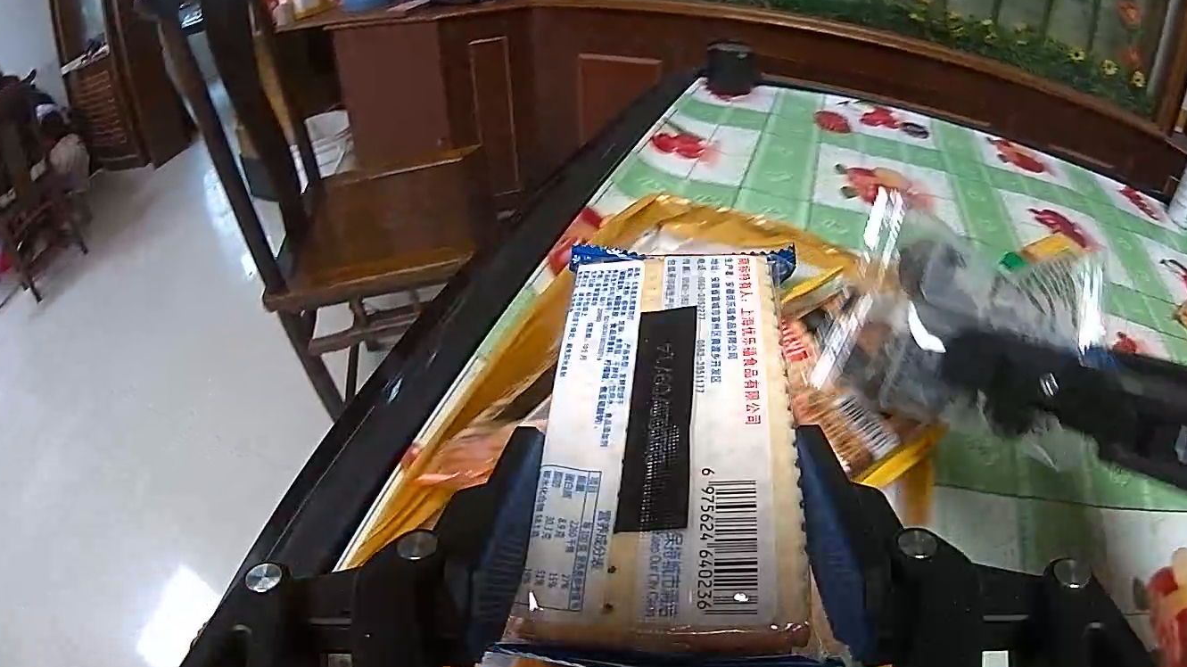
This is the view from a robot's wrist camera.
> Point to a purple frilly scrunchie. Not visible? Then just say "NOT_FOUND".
NOT_FOUND
